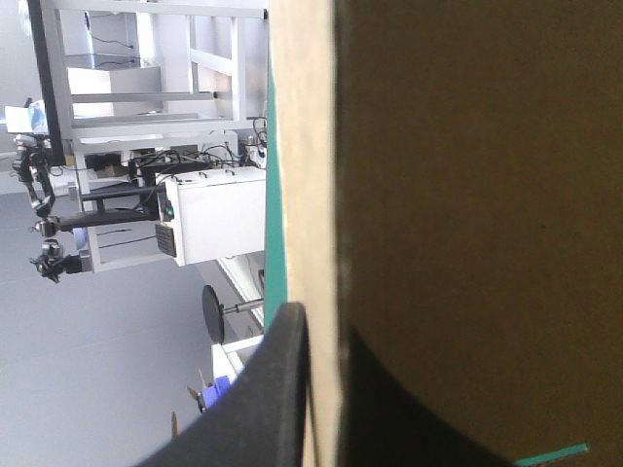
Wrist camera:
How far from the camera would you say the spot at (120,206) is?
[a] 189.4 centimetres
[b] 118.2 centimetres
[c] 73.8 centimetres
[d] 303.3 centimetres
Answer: d
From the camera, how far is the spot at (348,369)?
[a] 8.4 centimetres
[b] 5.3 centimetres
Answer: a
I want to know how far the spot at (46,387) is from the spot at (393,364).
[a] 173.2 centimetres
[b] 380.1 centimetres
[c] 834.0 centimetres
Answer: b
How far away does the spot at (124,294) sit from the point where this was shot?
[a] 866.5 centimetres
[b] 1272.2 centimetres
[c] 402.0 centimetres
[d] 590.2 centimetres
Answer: c
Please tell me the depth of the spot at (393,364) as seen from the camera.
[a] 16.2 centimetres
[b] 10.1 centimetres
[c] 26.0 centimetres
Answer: b
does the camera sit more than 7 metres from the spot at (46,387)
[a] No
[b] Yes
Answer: a
